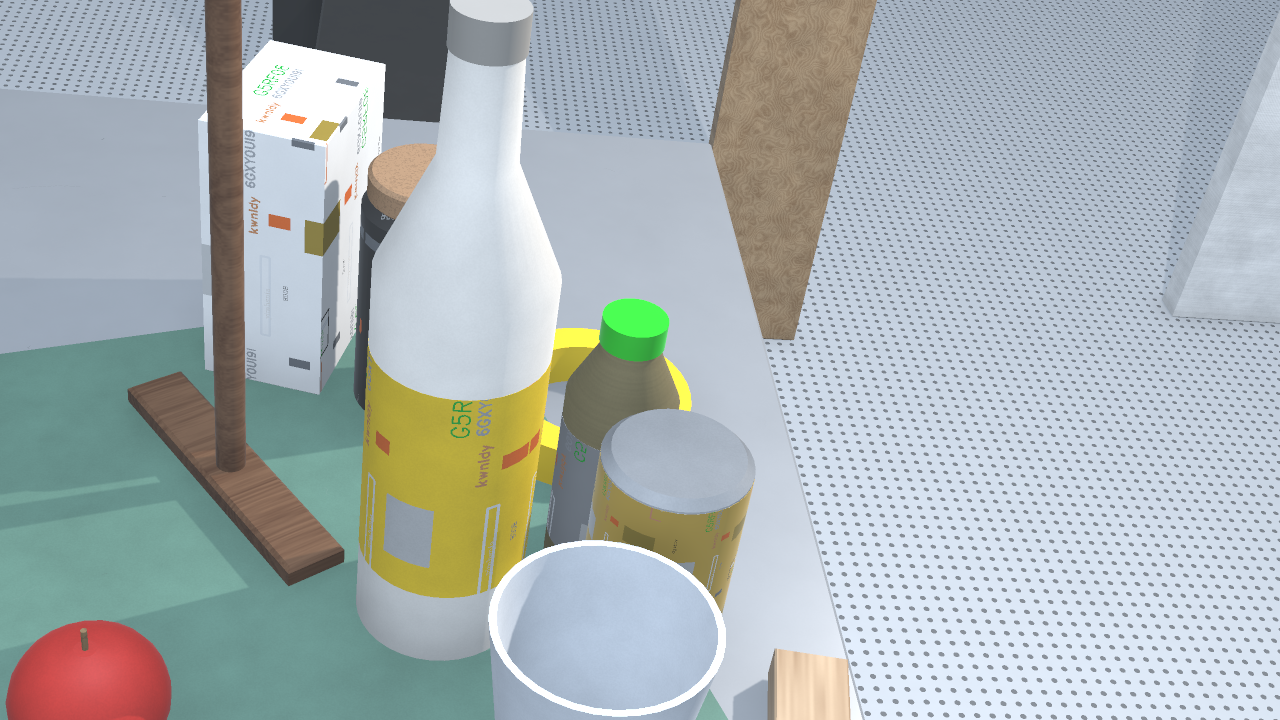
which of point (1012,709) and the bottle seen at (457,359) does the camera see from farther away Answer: point (1012,709)
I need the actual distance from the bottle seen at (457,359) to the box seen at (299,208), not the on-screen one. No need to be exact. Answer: 21 cm
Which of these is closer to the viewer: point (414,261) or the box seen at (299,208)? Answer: point (414,261)
